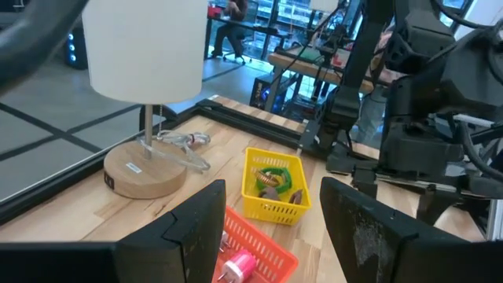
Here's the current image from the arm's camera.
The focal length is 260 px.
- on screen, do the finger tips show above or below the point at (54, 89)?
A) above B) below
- B) below
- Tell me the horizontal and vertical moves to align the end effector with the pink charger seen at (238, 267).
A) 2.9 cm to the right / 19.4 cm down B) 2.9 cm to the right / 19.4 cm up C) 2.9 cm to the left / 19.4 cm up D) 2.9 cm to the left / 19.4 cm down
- D) 2.9 cm to the left / 19.4 cm down
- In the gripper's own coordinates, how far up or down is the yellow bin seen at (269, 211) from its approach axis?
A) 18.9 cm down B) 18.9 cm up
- A) 18.9 cm down
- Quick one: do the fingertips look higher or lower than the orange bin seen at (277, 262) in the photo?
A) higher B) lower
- A) higher
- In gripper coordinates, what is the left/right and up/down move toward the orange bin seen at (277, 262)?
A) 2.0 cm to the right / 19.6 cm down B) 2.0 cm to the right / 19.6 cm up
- A) 2.0 cm to the right / 19.6 cm down
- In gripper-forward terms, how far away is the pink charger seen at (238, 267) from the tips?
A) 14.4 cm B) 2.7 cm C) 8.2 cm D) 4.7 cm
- A) 14.4 cm
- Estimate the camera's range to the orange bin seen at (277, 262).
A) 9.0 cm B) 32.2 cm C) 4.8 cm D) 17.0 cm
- B) 32.2 cm
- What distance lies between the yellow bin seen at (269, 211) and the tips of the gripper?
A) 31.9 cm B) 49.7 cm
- A) 31.9 cm
